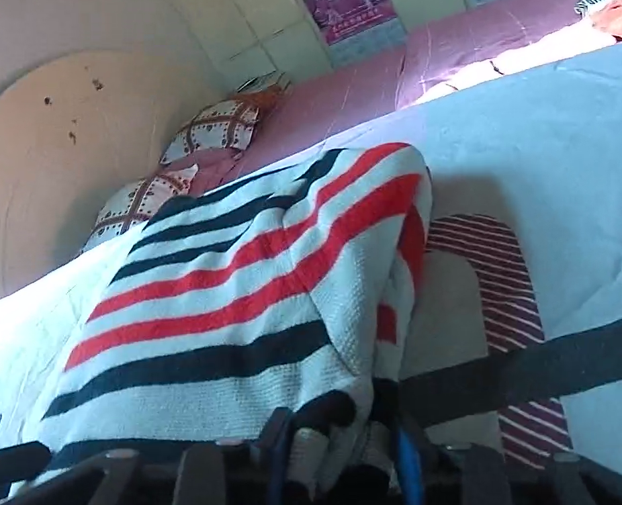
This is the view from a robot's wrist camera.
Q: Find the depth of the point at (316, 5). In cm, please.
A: ~230.4 centimeters
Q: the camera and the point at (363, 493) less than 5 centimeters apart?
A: no
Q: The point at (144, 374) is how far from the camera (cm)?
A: ~19.2 centimeters
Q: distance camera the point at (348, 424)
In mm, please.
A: ~122 millimeters
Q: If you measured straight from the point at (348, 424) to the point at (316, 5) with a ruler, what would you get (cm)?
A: ~253.4 centimeters
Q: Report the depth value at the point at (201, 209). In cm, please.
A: ~34.6 centimeters
